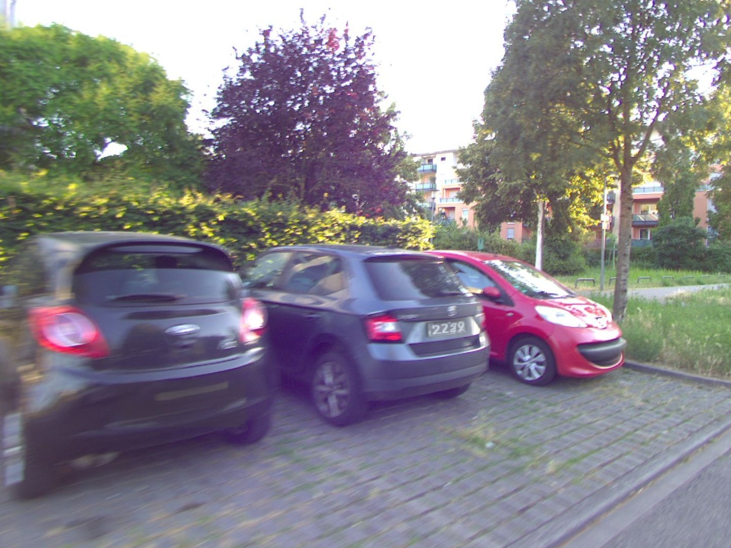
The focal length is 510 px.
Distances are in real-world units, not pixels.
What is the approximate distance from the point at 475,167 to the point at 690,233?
98.9 ft

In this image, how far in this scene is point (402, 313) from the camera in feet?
13.4

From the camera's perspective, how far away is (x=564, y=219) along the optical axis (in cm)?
2232

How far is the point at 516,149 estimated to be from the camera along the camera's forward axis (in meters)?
8.90

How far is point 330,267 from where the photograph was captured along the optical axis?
459 cm

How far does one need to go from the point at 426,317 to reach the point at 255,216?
20.9 ft

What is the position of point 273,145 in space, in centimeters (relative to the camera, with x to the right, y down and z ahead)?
(-251, -338, 1391)

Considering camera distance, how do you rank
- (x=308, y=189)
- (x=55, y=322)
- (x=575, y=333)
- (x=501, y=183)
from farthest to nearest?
(x=501, y=183), (x=308, y=189), (x=575, y=333), (x=55, y=322)

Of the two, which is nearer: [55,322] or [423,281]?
[55,322]

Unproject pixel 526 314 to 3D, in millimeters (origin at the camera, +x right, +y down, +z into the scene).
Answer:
(1870, 454, 6007)

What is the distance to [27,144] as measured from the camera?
34.4 ft

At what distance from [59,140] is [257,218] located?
4.58 metres

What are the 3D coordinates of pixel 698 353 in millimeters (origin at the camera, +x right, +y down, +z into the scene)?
(4295, 982, 6673)

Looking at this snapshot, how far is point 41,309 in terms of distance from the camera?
2974mm

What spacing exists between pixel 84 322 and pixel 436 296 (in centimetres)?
266

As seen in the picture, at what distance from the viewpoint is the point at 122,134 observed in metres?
10.8

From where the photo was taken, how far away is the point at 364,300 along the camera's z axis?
4166mm

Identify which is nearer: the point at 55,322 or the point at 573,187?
the point at 55,322

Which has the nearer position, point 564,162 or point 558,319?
point 558,319

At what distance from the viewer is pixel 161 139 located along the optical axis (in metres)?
13.5

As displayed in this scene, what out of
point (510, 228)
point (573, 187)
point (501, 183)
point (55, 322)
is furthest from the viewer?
point (510, 228)

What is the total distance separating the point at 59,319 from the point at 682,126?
766cm

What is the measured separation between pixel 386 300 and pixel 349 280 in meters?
0.41
